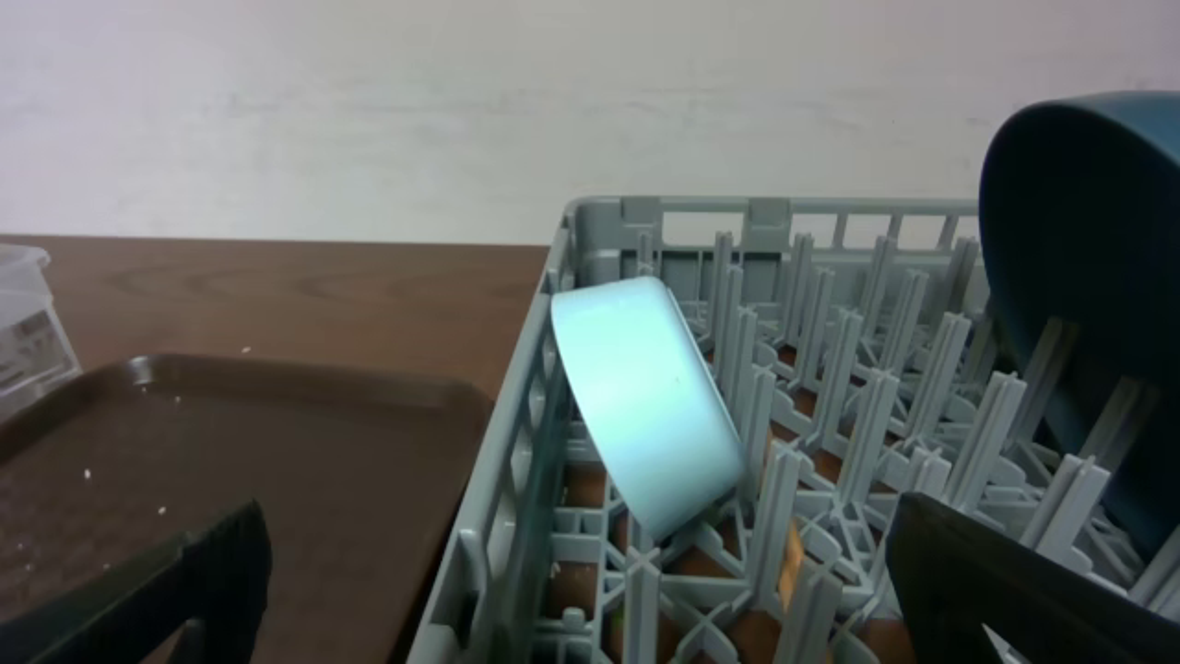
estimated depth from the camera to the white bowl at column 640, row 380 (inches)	8.8
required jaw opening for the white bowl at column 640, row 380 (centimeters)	5.1
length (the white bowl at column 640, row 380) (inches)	4.1
